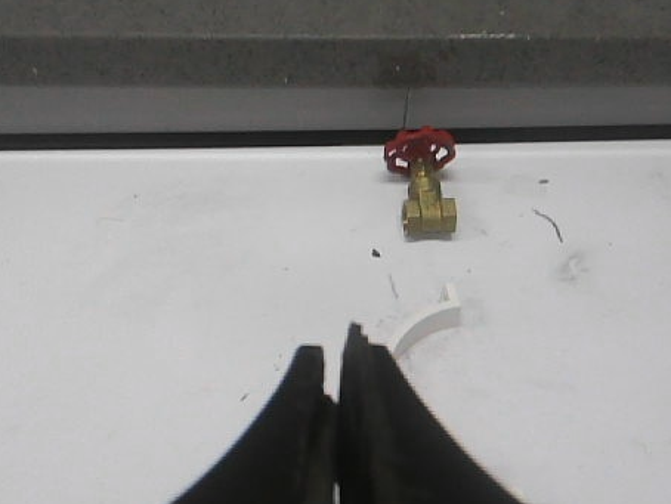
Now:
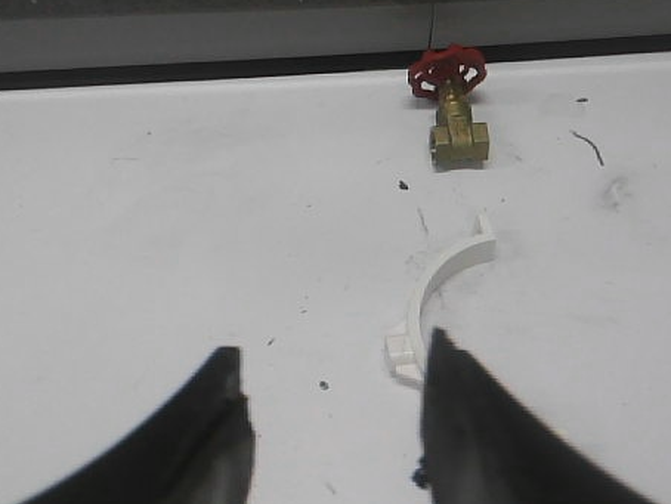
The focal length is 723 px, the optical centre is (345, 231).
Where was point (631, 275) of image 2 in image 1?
[587, 345]
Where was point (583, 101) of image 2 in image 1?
[544, 182]
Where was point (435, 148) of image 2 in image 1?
[406, 220]
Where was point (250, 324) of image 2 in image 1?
[226, 380]
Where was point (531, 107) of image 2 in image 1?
[496, 186]
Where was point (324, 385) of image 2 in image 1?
hidden
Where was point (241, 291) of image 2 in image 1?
[218, 349]
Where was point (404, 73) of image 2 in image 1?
[379, 149]
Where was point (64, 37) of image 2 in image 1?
[61, 105]
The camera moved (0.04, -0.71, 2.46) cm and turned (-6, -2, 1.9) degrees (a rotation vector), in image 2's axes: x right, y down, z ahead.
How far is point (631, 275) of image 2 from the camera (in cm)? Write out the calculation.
Match in image 1: (587, 345)
Lens distortion: small
Corrected for the turn = (587, 345) rotated by (6, 2, -1.9) degrees = (615, 261)
Disparity in x = 615 - 631 = -16 px
Pixels from centre = 615 - 345 = 270 px
Depth = (focal length * move right - pixels from centre * move ahead) / disparity = (723 * 0.04 - 270 * 2.46) / (-16) = (28.92 - 664.2) / (-16) = -635.28 / (-16) = 39.7 cm
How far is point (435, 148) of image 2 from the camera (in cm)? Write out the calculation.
Match in image 1: (406, 220)
Lens distortion: small
Corrected for the turn = (406, 220) rotated by (6, 2, -1.9) degrees = (430, 141)
Disparity in y = 141 - 148 = -7 px, too small to triangulate
Depth ≈ 44.6 cm
